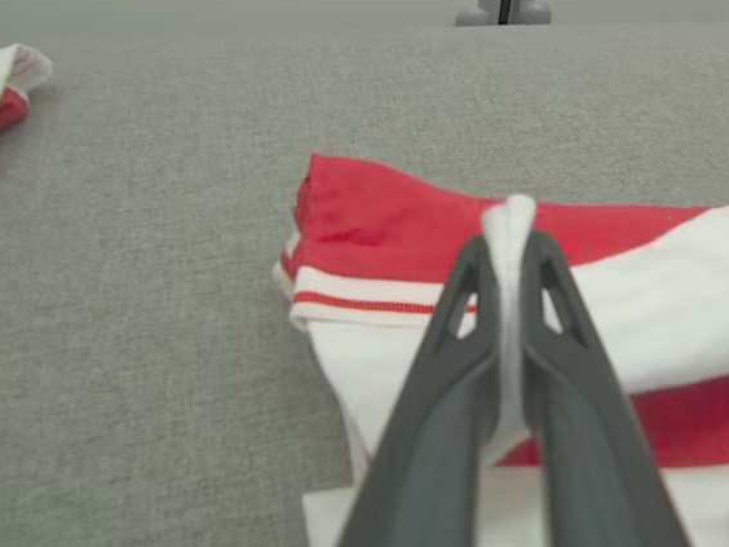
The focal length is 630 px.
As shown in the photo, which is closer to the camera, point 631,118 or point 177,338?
point 177,338

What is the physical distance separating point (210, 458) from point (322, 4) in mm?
631

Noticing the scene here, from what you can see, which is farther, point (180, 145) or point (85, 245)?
point (180, 145)

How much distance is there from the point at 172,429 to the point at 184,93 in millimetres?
198

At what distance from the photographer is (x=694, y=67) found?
1.134ft

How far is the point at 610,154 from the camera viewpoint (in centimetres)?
27.3

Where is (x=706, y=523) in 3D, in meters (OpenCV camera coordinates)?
(0.088, 0.066, 0.148)

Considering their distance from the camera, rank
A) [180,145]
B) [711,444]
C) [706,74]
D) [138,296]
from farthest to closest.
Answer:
[706,74]
[180,145]
[138,296]
[711,444]

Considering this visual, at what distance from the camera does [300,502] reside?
0.174 metres

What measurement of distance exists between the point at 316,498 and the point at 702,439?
112 mm

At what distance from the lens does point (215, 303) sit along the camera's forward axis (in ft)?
0.737

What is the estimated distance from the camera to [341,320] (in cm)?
17.2

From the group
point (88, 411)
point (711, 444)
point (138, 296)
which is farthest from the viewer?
point (138, 296)

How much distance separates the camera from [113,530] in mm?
174

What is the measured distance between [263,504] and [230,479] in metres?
0.012

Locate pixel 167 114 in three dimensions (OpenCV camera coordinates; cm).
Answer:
(-8.9, -7.5, 31.9)

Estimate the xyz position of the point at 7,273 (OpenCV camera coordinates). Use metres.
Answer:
(-0.116, 0.000, 0.242)

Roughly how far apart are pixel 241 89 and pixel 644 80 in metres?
0.219

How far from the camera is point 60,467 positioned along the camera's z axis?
0.187 metres

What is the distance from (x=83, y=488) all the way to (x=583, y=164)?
215 millimetres

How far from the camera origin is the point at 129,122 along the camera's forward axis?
1.032ft

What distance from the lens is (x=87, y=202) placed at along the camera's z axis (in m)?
0.268

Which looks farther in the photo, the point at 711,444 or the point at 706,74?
the point at 706,74
